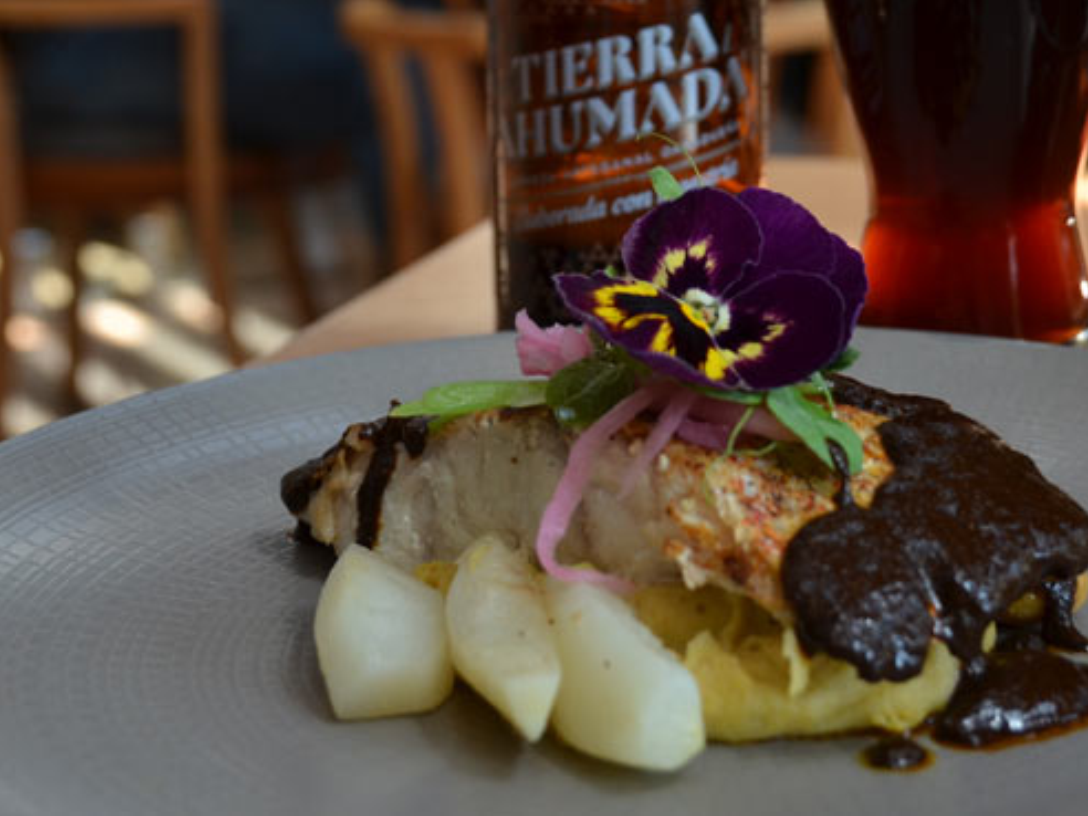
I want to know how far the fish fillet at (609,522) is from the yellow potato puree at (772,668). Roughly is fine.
Best guess: 47mm.
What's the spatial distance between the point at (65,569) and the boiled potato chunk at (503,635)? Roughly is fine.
roughly 80mm
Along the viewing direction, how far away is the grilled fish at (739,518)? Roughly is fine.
The depth is 446mm.
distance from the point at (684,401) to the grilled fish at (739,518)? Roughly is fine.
~27mm
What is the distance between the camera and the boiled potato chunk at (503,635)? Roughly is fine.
The camera is 435mm from the boiled potato chunk at (503,635).
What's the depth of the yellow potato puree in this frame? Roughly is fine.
Close to 430mm.
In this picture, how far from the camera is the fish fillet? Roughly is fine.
It's 464mm away.
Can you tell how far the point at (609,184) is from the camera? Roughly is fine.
Roughly 590mm from the viewpoint.
